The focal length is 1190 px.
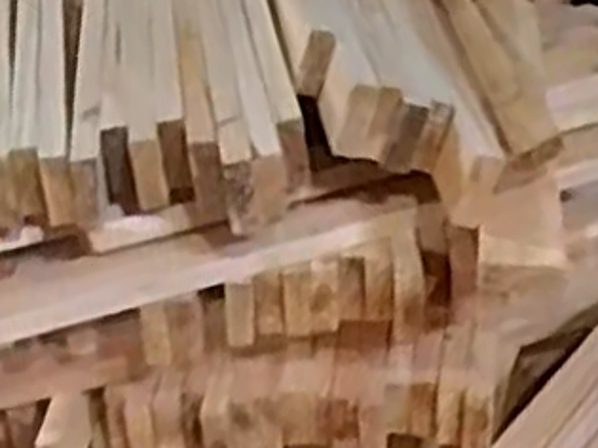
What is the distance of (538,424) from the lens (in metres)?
0.864

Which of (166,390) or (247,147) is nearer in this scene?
(247,147)

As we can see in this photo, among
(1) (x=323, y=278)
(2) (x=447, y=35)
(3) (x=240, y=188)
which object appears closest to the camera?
(3) (x=240, y=188)

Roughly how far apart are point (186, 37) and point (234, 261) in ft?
0.705

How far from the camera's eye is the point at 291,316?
804mm

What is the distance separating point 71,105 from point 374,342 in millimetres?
282

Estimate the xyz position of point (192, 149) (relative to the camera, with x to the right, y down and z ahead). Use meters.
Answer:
(-0.067, -0.047, 0.745)

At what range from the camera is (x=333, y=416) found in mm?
837

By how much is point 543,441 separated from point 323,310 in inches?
7.27

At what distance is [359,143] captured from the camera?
763 millimetres

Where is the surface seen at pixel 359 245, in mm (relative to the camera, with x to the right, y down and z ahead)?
(40, 15, 803)

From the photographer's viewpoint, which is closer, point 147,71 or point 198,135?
point 198,135

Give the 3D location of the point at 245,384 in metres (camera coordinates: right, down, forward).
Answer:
(-0.038, 0.116, 0.857)

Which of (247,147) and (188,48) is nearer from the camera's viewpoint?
(247,147)

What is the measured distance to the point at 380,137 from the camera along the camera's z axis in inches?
30.09

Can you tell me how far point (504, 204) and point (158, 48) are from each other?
30.1cm

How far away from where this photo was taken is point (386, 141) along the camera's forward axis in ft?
2.514

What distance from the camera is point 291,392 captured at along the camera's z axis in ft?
2.771

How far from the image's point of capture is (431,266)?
806 millimetres

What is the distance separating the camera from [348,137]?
29.63 inches

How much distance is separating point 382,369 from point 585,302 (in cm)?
28.3

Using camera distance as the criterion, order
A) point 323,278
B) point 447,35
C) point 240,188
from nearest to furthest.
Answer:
point 240,188 → point 323,278 → point 447,35

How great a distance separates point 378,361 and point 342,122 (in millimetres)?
205
